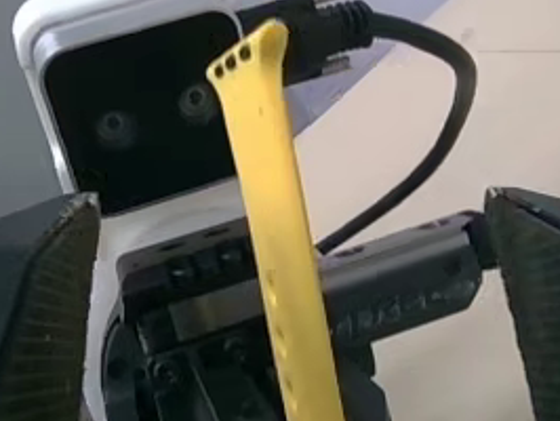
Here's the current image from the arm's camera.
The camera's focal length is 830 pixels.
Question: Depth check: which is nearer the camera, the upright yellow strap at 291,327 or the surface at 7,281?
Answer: the surface at 7,281

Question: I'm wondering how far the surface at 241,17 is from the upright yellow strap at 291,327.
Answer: 4 inches

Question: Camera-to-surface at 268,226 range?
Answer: 4 inches

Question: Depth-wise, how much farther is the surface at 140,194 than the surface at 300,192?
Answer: 3 inches

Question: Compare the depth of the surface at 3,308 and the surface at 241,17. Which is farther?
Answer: the surface at 241,17

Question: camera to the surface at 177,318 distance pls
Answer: 6 inches

